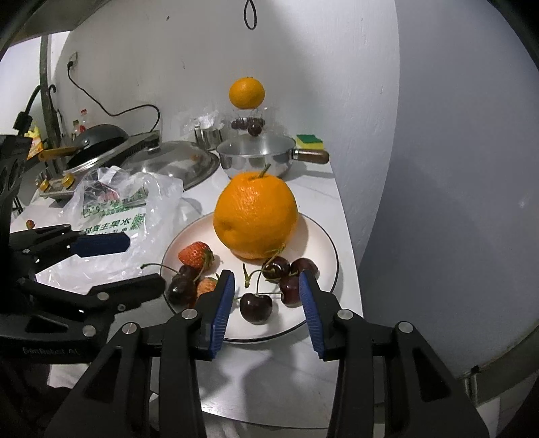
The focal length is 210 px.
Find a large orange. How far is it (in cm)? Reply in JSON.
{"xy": [255, 216], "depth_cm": 19.0}
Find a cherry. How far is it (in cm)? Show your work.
Position in the image: (255, 308)
Endpoints: (239, 307), (272, 310)
Apparent span = √((272 - 239)² + (310 - 307)²) = 33 px
True span ≈ 2.8 cm
Depth = focal length × true span / apparent span = 210 × 2.8 / 33 = 17.8 cm
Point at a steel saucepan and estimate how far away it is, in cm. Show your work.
Position in the image: (246, 148)
Endpoints: (219, 156), (328, 153)
Apparent span = √((328 - 219)² + (156 - 153)²) = 109 px
True span ≈ 20.9 cm
Depth = focal length × true span / apparent span = 210 × 20.9 / 109 = 40.3 cm
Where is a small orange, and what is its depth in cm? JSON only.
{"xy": [246, 95], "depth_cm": 45.0}
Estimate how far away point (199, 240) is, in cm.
25.6
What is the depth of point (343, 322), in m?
0.07
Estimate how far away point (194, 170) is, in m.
0.45
